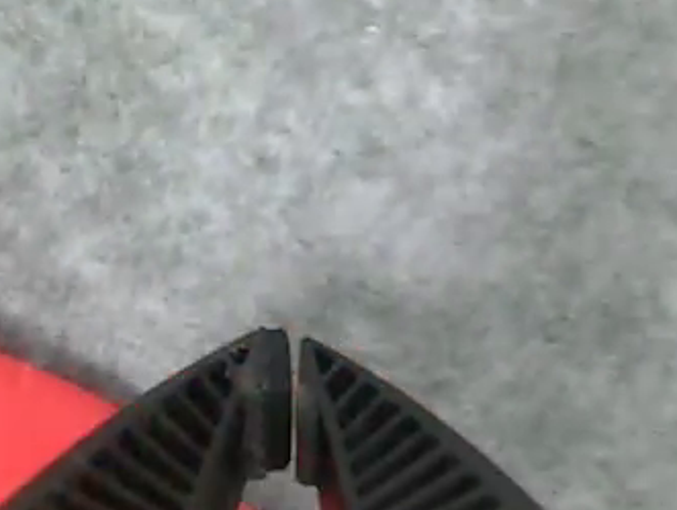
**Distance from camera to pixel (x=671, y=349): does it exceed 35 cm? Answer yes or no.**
No

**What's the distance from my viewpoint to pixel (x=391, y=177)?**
About 14.9 cm

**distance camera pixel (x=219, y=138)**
About 13.9 cm

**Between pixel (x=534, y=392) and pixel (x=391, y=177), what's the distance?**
About 4.7 cm

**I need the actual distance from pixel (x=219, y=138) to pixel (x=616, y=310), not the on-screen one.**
About 7.8 cm

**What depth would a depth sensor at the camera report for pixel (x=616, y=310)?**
About 16.6 cm

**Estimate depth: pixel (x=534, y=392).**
About 16.4 cm

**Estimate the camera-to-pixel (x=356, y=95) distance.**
About 14.5 cm

